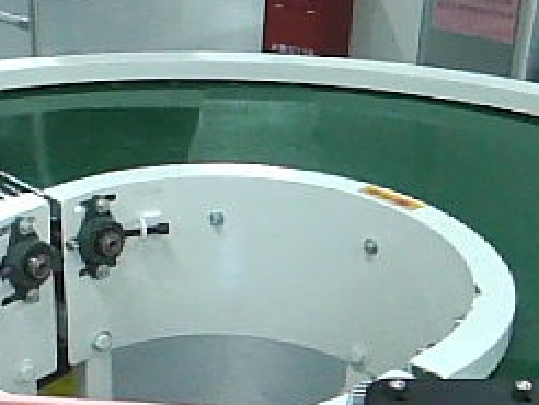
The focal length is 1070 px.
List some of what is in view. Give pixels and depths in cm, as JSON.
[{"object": "white inner conveyor ring", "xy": [228, 281], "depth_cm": 140.3}]
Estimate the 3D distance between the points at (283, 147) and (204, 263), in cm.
26.4
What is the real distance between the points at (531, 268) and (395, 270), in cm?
15.1
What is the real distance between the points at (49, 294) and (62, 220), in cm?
10.1
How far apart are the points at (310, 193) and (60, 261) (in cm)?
31.7
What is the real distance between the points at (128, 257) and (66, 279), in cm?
8.3
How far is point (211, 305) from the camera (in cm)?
142.1
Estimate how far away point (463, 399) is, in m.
0.374
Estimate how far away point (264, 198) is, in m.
1.344
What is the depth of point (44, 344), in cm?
132.3
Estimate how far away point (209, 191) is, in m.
1.346
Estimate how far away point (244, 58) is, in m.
1.795
